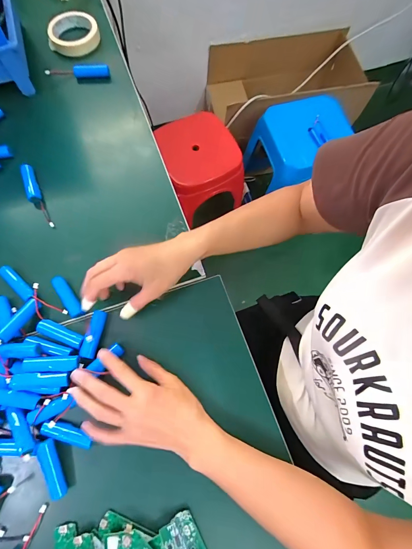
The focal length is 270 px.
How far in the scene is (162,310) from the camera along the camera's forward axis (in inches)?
16.16

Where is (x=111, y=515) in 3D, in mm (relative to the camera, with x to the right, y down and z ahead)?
(-117, 298, 309)

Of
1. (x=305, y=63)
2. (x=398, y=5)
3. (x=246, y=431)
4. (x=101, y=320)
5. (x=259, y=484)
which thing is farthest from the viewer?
(x=305, y=63)

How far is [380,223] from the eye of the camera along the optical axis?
270mm

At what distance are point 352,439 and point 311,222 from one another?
12.01 inches

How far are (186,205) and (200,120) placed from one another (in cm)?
26.8

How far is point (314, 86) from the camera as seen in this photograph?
1.231m

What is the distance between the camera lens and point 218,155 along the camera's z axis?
0.906m

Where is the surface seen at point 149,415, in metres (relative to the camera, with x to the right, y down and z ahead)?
(-0.067, 0.167, 0.304)

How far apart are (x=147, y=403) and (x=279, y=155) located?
2.880 ft

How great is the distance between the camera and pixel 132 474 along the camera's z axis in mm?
338

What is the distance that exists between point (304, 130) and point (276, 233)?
0.672 metres

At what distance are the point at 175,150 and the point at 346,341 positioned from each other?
2.555 feet

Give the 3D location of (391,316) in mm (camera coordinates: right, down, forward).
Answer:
(161, 38, 242)

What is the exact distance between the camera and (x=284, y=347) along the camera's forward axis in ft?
1.553

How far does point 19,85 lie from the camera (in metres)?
0.493

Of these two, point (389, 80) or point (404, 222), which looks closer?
point (404, 222)

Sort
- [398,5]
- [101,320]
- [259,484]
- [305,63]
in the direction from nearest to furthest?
[259,484] → [101,320] → [398,5] → [305,63]

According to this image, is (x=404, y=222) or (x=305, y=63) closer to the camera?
(x=404, y=222)

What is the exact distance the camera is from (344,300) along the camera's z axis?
0.936ft

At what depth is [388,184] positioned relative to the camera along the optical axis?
273 millimetres

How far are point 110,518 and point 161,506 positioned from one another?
0.203 ft
